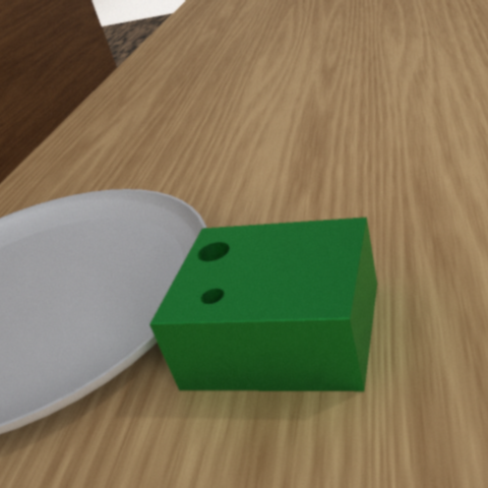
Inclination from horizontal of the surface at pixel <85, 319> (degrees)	0
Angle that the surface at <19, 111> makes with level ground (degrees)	90
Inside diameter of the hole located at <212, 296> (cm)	1.1
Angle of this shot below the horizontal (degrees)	32
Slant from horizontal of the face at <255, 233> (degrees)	0
